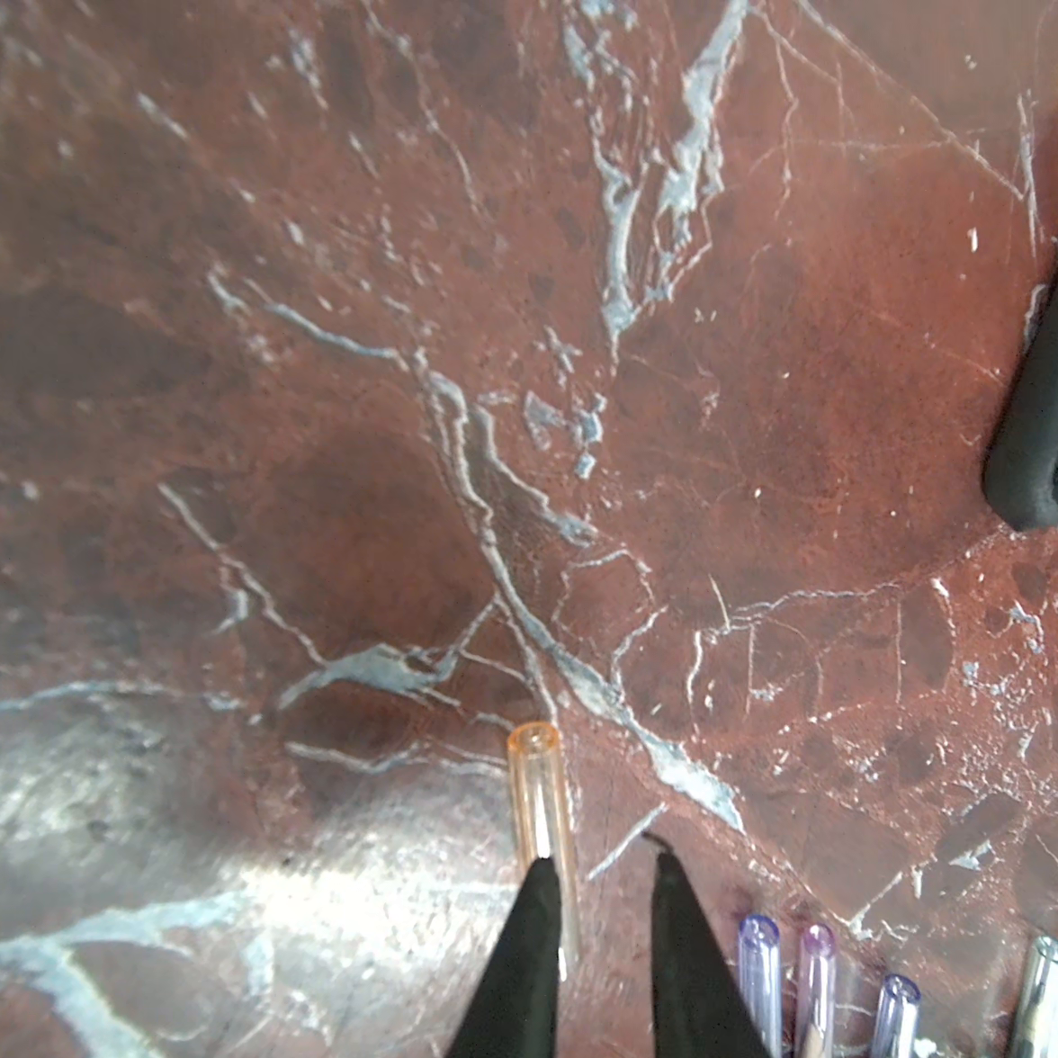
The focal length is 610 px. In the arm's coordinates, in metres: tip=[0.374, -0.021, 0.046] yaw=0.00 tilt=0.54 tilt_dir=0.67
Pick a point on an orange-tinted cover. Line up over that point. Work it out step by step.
Orange-tinted cover: at (538, 794)
Going straight down, the gripper lands at: (549, 798)
Error right in the picture: about -0.003 m
Error up in the picture: about 0.001 m
Picture right, in the arm's axes = (cos(yaw), sin(yaw)) = (cos(0.00), sin(0.00)) = (1.000, 0.000)
Picture up, in the arm's axes = (-sin(yaw), cos(yaw)) = (0.000, 1.000)
Move = error right * picture right + error up * picture up = -0.003 * (1.000, 0.000) + 0.001 * (0.000, 1.000) = (-0.003, 0.001) m
Goal = tip + move = (0.374, -0.021) + (-0.003, 0.001) = (0.371, -0.020) m
Distance to move = sqrt((-0.003)^2 + 0.001^2) = 0.003 m
Lined up to begin with (within 0.02 m)? 0.003 < 0.02, so yes
